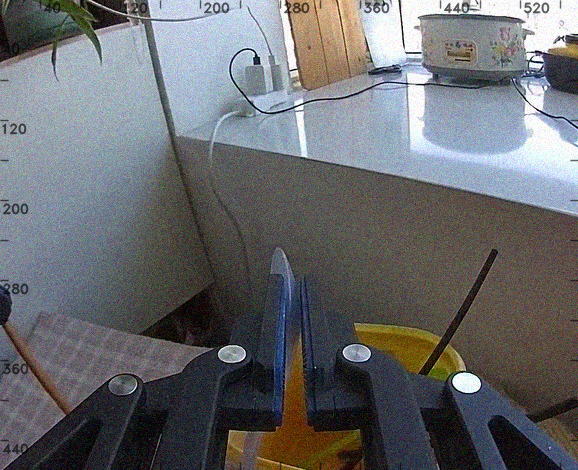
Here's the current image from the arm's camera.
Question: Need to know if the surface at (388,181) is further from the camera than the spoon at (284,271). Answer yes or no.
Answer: yes

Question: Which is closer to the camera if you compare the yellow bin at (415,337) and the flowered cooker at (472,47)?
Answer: the yellow bin

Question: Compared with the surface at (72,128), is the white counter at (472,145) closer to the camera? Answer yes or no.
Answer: yes

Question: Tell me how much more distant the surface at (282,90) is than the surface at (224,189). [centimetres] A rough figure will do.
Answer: 11 cm

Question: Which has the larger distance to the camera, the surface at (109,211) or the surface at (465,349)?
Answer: the surface at (109,211)

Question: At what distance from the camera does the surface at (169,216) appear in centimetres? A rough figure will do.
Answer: 60 cm

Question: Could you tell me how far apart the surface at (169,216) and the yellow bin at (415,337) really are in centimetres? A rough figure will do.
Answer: 49 cm

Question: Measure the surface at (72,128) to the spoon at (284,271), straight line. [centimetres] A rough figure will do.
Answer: 46 cm

